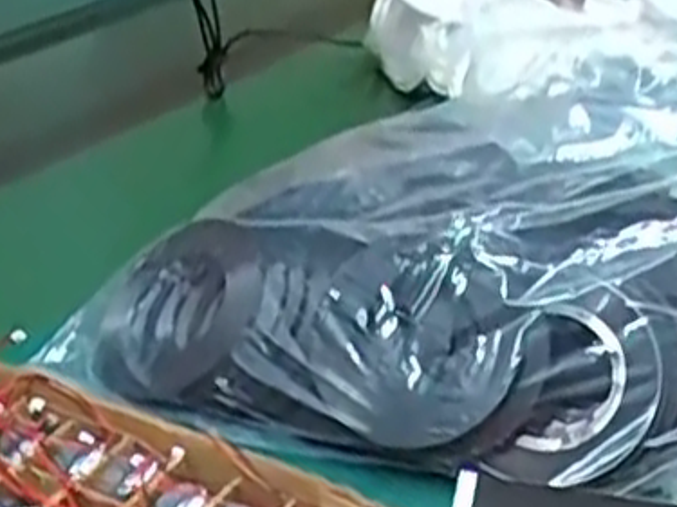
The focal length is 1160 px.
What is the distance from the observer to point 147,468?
1.601 ft

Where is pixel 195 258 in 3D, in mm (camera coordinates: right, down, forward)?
(-74, 3, 619)

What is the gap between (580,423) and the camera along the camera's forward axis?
0.528m

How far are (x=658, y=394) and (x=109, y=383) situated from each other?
0.273m

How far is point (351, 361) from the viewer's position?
0.550m

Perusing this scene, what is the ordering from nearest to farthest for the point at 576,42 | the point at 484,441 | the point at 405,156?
the point at 484,441 < the point at 405,156 < the point at 576,42

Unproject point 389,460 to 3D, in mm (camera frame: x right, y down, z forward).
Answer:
(23, 96, 536)

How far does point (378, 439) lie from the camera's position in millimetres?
537

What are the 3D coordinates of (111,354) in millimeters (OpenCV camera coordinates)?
(-116, 52, 608)

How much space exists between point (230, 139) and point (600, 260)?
1.713 feet

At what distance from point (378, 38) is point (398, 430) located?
54.0 cm

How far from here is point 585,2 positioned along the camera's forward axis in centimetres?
102.0

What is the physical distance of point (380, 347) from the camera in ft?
1.798

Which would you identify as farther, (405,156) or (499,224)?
(405,156)

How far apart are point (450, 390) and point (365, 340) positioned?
4.8 centimetres

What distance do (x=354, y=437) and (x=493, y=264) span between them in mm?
104

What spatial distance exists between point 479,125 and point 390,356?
0.974ft

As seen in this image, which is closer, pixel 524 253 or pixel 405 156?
pixel 524 253

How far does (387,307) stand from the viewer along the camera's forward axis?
1.812 feet

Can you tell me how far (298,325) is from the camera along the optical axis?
22.09 inches

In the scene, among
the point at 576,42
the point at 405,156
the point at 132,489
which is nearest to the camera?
the point at 132,489

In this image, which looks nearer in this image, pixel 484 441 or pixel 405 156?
pixel 484 441

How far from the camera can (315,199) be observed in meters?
0.646
